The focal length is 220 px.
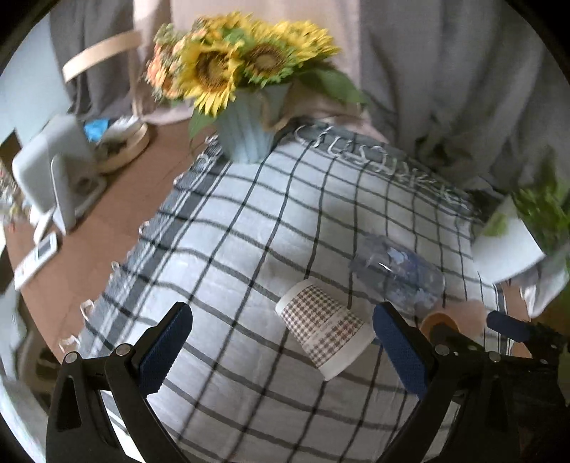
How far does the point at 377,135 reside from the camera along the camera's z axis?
0.411 m

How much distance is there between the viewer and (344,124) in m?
0.412

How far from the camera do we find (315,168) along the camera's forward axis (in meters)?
0.398

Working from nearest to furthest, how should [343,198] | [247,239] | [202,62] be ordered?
[202,62] < [247,239] < [343,198]

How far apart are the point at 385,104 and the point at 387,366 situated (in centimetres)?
47.3

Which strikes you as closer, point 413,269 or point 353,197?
point 413,269

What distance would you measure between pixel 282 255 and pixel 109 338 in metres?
0.263

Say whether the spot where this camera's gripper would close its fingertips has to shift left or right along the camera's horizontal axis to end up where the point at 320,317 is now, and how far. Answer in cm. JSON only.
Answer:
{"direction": "right", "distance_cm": 3.5}

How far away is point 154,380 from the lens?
0.201 feet

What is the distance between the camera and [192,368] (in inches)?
7.83

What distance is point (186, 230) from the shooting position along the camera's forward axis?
0.292 m

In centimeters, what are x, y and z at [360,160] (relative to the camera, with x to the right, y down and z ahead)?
(16.4, -17.1, 41.9)

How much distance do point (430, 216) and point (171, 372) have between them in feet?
1.648

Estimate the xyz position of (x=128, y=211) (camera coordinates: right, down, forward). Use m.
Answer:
(-0.268, -0.052, 0.309)

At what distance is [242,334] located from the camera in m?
0.228

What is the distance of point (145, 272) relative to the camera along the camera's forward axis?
0.822 feet

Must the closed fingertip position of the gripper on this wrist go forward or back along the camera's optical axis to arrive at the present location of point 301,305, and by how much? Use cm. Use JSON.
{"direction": "forward", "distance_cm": 7.3}

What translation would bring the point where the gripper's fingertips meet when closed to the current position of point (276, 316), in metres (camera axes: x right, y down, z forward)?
(-0.007, 0.051, 0.113)

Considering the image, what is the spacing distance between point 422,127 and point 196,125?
39.9 cm

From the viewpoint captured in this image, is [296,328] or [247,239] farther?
[247,239]

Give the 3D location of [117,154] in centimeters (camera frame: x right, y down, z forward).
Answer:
(-35.8, -19.0, 34.6)

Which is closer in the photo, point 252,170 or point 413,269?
point 413,269

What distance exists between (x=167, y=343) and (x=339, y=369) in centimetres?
14.9

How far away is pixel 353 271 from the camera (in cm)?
27.5

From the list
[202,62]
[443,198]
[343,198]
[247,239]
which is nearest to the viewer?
[202,62]

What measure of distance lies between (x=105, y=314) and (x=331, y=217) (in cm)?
36.3

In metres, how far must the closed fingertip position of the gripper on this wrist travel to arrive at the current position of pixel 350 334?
0.091
